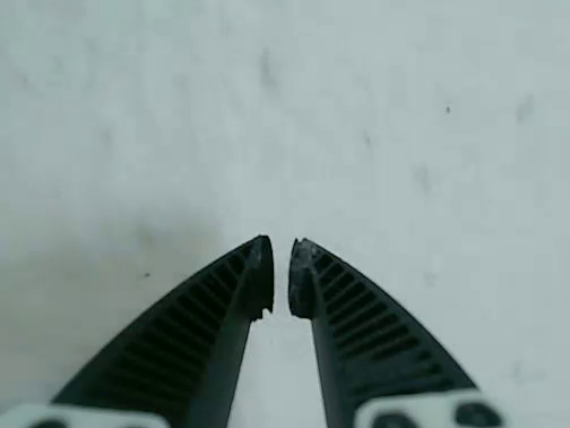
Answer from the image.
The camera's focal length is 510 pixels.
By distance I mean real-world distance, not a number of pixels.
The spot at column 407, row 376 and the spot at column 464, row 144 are 118 millimetres apart.
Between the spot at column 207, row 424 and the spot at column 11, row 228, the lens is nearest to the spot at column 207, row 424.
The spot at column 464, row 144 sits 184 millimetres from the camera.
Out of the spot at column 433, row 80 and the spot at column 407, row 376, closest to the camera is the spot at column 407, row 376.
